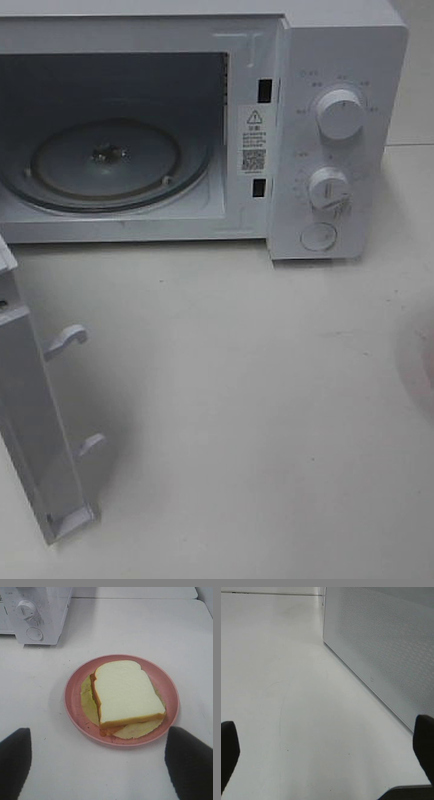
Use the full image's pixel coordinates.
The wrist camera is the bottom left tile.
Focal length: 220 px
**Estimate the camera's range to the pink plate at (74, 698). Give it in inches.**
Close to 17.0 inches.

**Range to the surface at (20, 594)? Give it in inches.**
Somewhere near 16.6 inches.

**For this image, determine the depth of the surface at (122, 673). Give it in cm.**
The depth is 41.8 centimeters.

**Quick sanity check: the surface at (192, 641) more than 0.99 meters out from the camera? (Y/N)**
N

